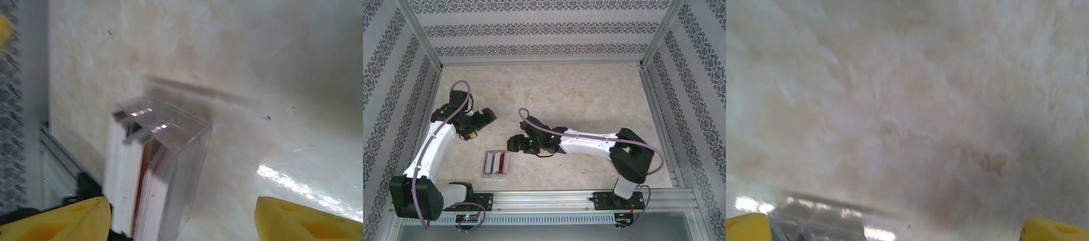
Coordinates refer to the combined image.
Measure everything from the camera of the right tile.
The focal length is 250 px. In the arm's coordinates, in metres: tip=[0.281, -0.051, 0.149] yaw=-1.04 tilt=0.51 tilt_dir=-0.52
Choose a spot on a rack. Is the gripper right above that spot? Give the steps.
Rack: pixel (843, 240)
Where the gripper would land: (824, 145)
Gap right in the image ≈ 0.012 m
Gap up in the image ≈ -0.095 m
Image right, in the arm's axes = (cos(yaw), sin(yaw)) = (cos(-1.04), sin(-1.04)) = (0.506, -0.862)
Image up, in the arm's axes = (-sin(yaw), cos(yaw)) = (0.862, 0.506)
Move = gap right × image right + gap up × image up = 0.012 × (0.506, -0.862) + (-0.095) × (0.862, 0.506) = (-0.076, -0.058) m
Goal = tip + move = (0.281, -0.051) + (-0.076, -0.058) = (0.205, -0.109) m
Distance to move = √((-0.076)² + (-0.058)²) = 0.096 m
Lined up (within 0.02 m)? 0.096 ≥ 0.02, so no
